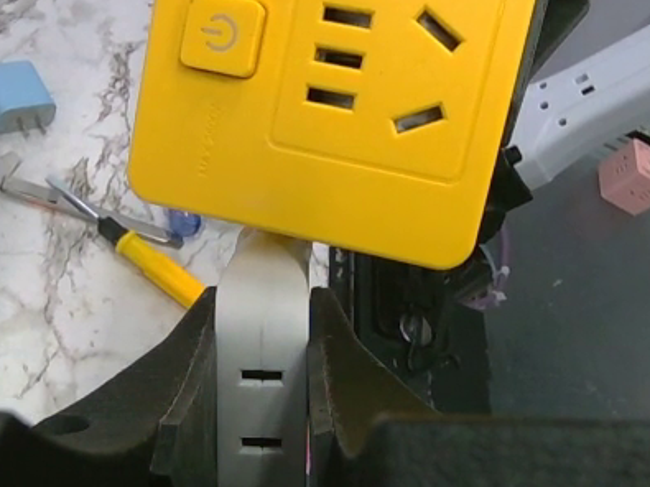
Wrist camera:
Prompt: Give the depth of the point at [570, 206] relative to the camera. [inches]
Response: Around 30.1 in.

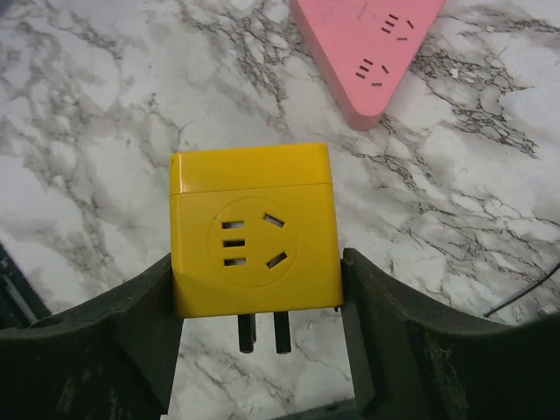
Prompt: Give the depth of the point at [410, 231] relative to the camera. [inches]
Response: Around 10.5 in.

